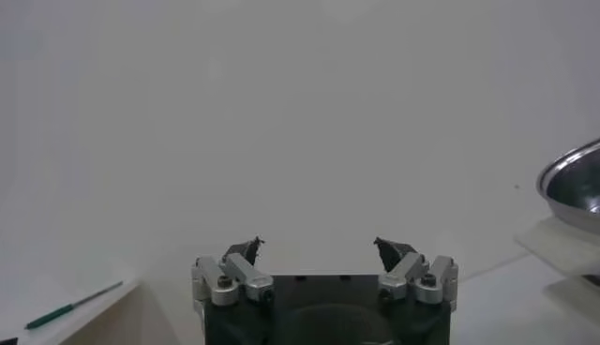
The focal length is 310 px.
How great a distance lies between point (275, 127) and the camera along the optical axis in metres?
0.579

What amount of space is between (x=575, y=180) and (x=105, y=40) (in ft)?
2.442

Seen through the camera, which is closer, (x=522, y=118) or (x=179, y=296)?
(x=522, y=118)

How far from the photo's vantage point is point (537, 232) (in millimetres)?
282

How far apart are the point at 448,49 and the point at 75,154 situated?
0.728m

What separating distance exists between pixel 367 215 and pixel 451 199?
16.1cm

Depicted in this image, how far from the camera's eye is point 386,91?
0.559 meters

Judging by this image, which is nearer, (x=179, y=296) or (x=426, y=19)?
(x=426, y=19)

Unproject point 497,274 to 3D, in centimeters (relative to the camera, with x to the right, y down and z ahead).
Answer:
(36.5, 18.7, 57.0)

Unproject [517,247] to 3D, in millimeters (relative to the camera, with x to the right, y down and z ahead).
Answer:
(408, 139, 575)

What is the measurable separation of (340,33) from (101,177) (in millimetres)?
534

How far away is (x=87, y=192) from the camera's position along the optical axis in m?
0.610

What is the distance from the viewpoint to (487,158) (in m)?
0.567

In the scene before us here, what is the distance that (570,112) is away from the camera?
546 millimetres

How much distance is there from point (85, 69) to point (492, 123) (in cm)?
76.0

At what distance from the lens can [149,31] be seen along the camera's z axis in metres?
0.560

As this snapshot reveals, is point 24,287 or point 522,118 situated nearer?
point 522,118

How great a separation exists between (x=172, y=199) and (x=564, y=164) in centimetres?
61.2

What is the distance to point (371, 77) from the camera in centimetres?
55.6

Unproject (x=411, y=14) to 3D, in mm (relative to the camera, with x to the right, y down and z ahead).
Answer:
(192, -279, 536)

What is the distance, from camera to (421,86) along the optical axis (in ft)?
1.818
